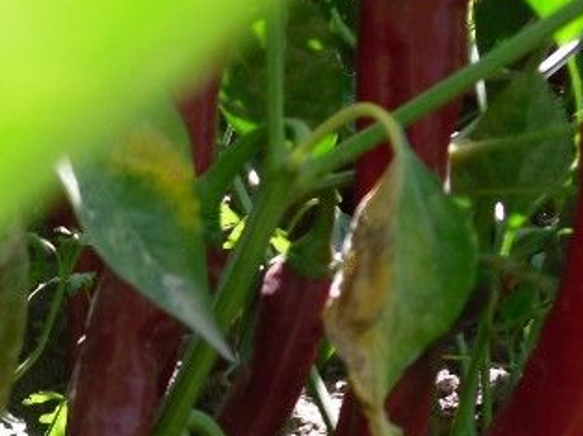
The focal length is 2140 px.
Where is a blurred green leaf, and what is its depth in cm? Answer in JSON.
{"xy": [517, 147], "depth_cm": 55.3}
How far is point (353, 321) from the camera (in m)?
0.42
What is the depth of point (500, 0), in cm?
67.1
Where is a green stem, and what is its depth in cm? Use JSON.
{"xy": [225, 318], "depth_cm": 50.7}
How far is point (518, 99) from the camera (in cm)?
56.0
